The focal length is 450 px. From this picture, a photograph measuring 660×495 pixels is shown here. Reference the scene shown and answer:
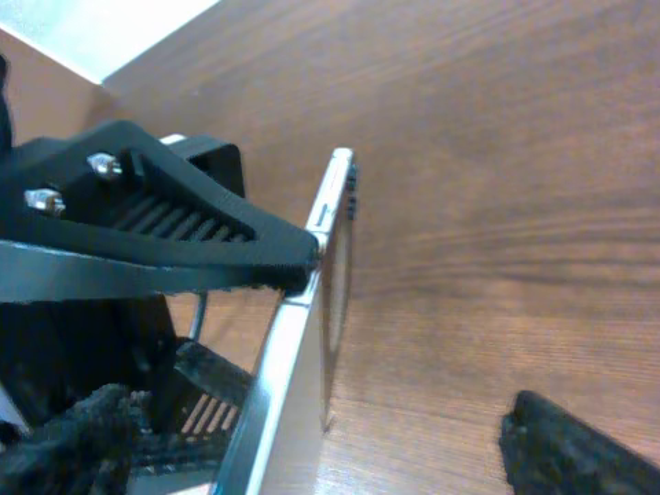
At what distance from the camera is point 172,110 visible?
586 millimetres

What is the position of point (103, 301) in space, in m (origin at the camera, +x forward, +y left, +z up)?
(0.153, 0.078, -0.019)

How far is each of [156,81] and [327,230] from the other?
64.5 cm

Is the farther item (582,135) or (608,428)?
(582,135)

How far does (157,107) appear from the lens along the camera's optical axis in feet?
2.04

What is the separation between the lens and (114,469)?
0.08m

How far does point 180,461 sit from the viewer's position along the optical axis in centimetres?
14.5

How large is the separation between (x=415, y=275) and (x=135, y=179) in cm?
18.4

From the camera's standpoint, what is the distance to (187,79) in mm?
591

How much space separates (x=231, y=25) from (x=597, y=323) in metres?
0.54

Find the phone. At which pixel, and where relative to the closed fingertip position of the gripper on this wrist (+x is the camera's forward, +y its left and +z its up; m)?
(296, 343), offset (-0.003, 0.006, 0.015)

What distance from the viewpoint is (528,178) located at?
0.25 metres

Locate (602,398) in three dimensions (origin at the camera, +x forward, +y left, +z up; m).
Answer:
(0.192, -0.118, -0.065)

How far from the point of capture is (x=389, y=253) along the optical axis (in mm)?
289

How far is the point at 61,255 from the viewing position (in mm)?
92

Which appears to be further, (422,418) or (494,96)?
(494,96)

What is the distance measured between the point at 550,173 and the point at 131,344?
221 mm

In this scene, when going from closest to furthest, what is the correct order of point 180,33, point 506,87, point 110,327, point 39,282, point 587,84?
point 39,282, point 110,327, point 587,84, point 506,87, point 180,33
